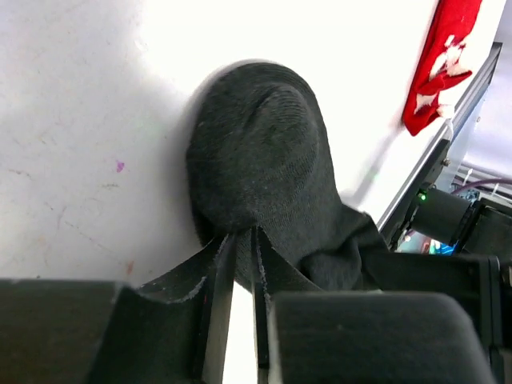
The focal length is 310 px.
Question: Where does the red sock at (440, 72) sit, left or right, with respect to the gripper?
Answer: right

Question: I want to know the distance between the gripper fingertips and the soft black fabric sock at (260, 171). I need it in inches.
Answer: 1.2 inches

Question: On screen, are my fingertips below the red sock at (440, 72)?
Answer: yes

